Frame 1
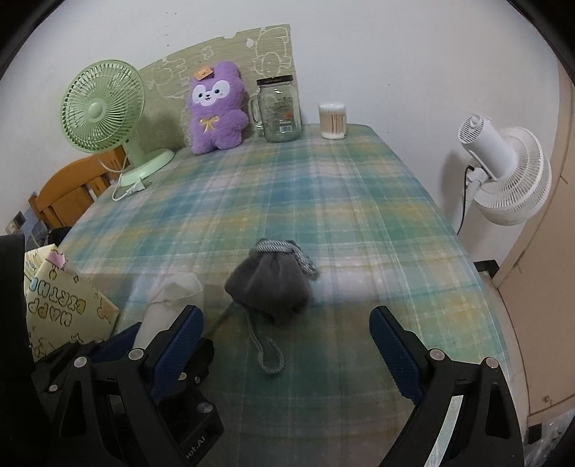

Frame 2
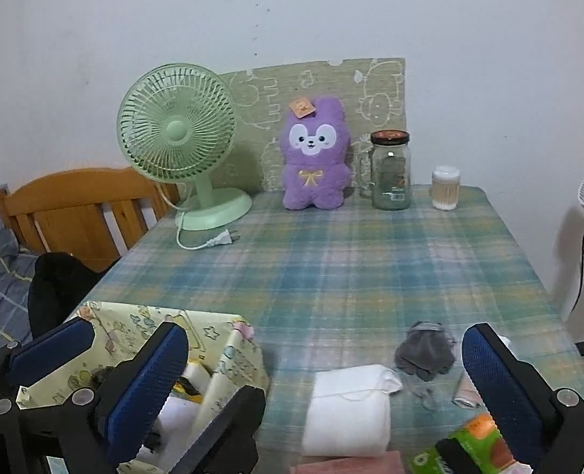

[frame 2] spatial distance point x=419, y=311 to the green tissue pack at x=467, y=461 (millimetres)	211
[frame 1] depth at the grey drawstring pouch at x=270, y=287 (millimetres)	136
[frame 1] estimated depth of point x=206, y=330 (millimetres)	154
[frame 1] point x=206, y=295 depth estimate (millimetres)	178
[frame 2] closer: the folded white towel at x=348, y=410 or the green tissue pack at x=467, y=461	green tissue pack
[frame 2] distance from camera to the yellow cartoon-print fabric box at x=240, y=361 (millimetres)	250
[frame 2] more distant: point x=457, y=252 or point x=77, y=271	point x=77, y=271
